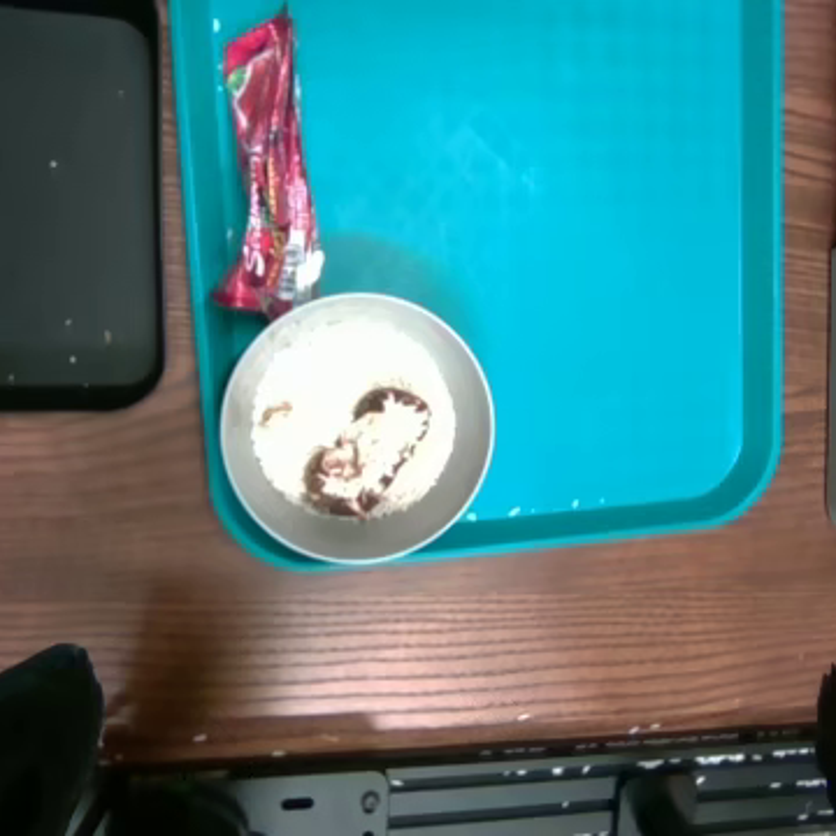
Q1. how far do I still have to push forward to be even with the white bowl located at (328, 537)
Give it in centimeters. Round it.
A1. 22

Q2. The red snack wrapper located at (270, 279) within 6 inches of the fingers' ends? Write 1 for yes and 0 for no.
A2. 0

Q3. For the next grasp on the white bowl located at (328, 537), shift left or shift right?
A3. left

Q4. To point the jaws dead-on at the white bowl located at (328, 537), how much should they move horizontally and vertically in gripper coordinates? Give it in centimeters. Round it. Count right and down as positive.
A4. -6, 13

